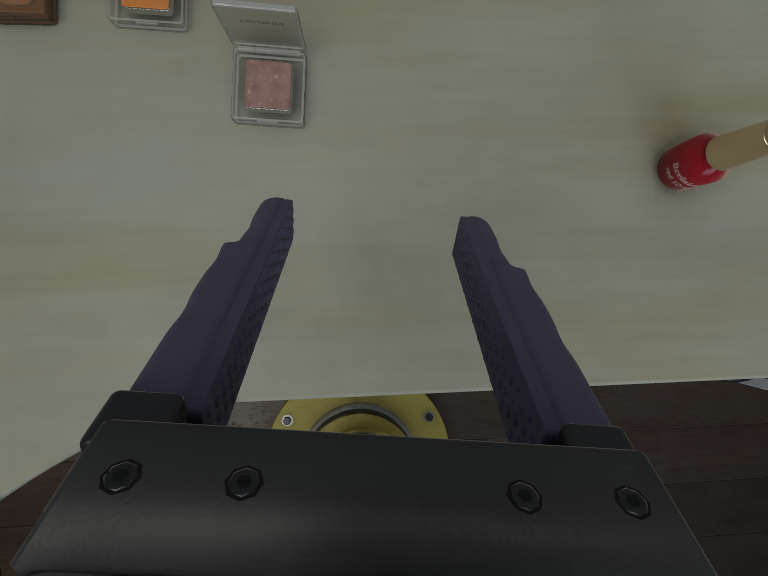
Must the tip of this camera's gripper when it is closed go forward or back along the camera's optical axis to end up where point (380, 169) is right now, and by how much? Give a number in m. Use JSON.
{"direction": "forward", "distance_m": 0.094}

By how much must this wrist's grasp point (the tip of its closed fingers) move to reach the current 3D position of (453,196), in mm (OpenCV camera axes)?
(46, -33, 98)

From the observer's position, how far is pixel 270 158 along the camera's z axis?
0.26 m

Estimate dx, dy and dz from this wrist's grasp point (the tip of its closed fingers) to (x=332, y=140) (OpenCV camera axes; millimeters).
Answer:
(-28, -65, 91)

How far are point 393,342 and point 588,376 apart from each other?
0.13m

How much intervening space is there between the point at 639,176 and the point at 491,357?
0.743 ft

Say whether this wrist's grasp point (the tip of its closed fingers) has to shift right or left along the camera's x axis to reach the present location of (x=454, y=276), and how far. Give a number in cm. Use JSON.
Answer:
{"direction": "right", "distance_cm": 4.7}

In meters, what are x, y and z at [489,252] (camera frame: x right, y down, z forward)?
(0.034, -0.011, 0.139)

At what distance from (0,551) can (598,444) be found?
1385 millimetres

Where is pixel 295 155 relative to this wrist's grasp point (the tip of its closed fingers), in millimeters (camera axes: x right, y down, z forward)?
(-50, -56, 90)

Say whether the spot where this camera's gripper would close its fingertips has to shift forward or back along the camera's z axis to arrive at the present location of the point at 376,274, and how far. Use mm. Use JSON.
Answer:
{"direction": "forward", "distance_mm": 95}

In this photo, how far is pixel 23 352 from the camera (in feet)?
0.81

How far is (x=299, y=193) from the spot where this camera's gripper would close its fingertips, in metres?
0.11

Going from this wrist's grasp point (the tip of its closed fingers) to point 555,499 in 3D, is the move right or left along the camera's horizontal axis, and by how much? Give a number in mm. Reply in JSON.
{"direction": "right", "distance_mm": 26}

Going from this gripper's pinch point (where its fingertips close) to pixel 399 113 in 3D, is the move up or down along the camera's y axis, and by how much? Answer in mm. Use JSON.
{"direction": "up", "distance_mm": 82}

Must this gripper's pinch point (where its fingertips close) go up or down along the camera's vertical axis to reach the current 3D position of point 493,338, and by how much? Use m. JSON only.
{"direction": "down", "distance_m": 0.037}

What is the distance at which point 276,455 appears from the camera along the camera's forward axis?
0.06 metres

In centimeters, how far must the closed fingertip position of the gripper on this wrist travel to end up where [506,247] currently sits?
12.8

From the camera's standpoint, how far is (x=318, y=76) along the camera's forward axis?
25.7 cm

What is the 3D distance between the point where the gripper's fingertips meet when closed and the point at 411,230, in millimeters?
99
